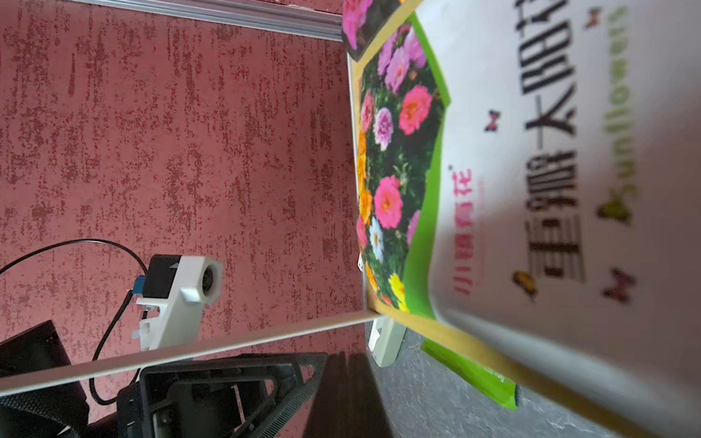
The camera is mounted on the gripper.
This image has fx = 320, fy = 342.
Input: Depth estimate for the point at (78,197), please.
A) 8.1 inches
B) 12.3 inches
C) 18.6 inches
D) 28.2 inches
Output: C
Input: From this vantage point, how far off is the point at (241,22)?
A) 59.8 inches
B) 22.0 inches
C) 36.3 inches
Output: B
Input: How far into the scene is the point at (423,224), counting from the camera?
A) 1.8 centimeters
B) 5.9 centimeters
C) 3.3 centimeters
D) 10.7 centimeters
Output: D
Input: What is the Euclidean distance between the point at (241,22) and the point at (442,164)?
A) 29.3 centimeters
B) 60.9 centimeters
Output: B
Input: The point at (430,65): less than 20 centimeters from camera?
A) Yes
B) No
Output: A
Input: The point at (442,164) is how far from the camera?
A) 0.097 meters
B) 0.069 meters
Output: A
